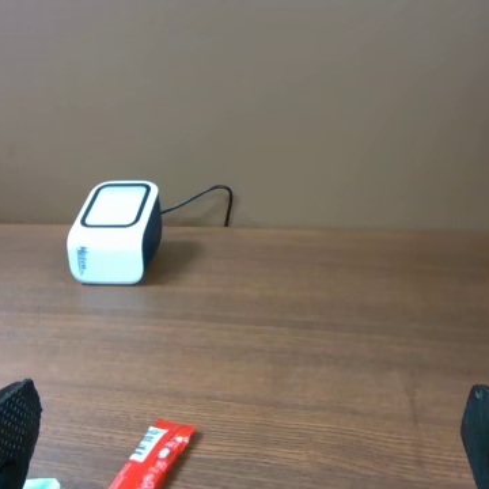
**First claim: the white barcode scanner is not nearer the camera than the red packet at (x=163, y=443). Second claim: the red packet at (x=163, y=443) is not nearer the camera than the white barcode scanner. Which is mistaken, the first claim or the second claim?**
the second claim

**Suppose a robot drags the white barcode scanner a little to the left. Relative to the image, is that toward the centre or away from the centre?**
away from the centre

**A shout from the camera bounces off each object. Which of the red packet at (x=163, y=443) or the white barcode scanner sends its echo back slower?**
the white barcode scanner

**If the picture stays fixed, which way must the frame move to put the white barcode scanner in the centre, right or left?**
left

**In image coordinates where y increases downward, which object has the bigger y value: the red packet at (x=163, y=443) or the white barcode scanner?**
the red packet

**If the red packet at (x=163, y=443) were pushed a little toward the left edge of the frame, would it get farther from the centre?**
yes

